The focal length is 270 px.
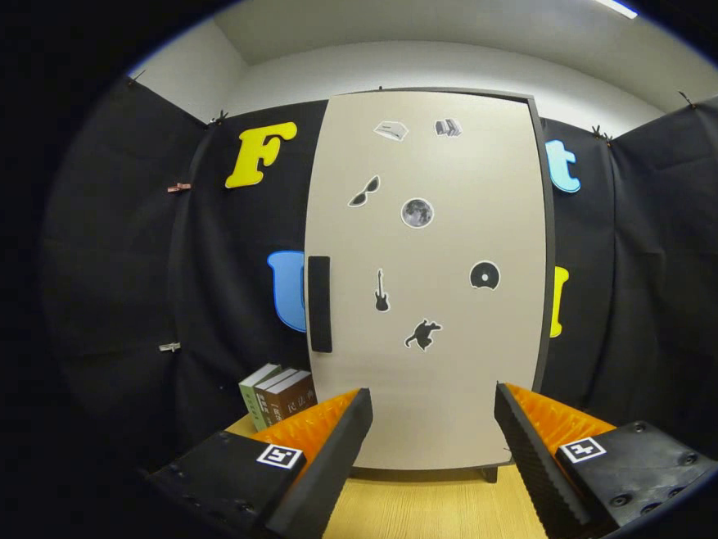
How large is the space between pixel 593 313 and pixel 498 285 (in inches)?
35.03

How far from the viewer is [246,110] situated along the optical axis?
1.03 meters

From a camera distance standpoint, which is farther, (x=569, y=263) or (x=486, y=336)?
(x=569, y=263)

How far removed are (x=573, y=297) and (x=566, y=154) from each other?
0.71 metres

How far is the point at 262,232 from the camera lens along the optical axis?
0.94 meters

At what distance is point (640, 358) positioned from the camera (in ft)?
1.75

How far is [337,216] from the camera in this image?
395mm

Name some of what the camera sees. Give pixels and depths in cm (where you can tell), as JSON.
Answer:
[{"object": "wooden table", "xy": [424, 514]}, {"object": "black vertical handle", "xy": [319, 303], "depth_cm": 38.7}, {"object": "tall beige cabinet", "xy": [428, 285], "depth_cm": 36.8}]

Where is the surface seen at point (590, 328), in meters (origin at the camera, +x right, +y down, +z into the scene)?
(0.942, 0.287, 0.782)

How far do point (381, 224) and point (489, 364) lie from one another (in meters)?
0.29

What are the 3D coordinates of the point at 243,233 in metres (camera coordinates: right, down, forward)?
(-0.447, -0.156, 0.950)

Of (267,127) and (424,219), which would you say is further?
(267,127)

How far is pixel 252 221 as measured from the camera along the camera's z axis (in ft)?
3.10

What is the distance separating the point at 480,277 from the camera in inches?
13.65

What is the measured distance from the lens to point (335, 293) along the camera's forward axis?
395 mm

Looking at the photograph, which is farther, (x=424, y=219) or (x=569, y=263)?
(x=569, y=263)

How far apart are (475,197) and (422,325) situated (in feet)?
0.75

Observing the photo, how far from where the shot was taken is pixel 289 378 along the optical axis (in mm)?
597
